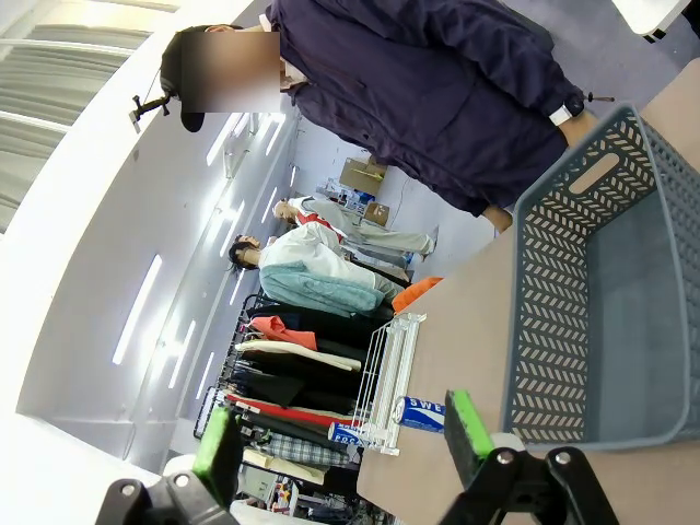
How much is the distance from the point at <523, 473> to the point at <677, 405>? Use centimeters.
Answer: 32.5 cm
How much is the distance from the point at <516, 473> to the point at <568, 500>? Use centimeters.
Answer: 1.8 cm
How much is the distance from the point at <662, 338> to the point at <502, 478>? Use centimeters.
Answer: 37.1 cm
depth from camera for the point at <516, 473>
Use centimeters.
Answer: 9.4 cm
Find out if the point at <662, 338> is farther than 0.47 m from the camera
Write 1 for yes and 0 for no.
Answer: 0
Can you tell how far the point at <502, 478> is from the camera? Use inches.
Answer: 3.6 in
